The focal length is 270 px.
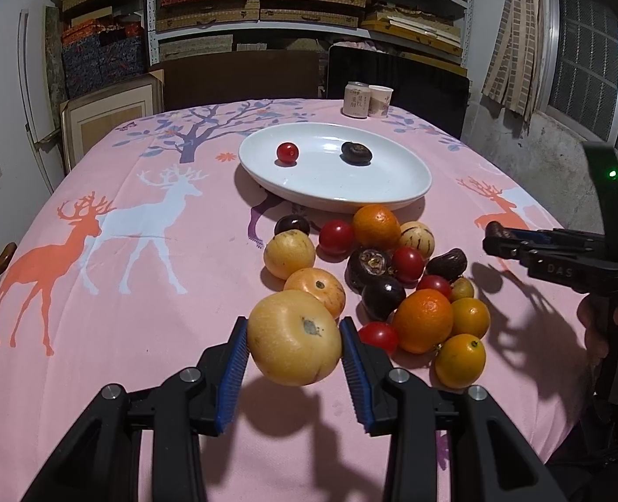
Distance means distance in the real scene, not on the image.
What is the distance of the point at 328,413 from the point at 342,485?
4.8cm

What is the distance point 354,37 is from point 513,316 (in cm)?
161.0

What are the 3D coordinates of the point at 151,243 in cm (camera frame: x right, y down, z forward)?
(-15.3, -0.8, 23.2)

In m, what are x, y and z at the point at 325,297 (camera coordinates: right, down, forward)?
(0.011, 0.031, 0.178)

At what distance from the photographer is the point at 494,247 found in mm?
204

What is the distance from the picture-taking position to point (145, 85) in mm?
989

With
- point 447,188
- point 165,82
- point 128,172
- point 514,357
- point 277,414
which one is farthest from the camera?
point 165,82

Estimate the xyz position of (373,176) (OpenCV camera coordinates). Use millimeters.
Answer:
(89, -102, 357)

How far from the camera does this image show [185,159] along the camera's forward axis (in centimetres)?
37.3

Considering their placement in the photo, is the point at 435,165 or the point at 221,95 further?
the point at 221,95

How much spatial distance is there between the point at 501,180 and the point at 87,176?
756mm

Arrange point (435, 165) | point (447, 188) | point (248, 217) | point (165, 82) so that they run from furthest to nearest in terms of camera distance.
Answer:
point (165, 82)
point (435, 165)
point (447, 188)
point (248, 217)

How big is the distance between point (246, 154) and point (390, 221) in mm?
202

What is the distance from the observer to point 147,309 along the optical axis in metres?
0.178

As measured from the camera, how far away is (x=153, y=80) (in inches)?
39.05

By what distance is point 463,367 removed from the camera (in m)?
0.140

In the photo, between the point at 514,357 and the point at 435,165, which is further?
the point at 435,165

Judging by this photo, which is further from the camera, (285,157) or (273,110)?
(273,110)

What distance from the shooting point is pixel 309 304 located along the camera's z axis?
11.3cm

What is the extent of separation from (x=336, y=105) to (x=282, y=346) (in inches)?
29.13

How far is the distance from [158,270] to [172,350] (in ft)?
0.266

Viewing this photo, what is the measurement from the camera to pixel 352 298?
0.213 m

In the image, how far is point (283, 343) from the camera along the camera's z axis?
9.8 centimetres
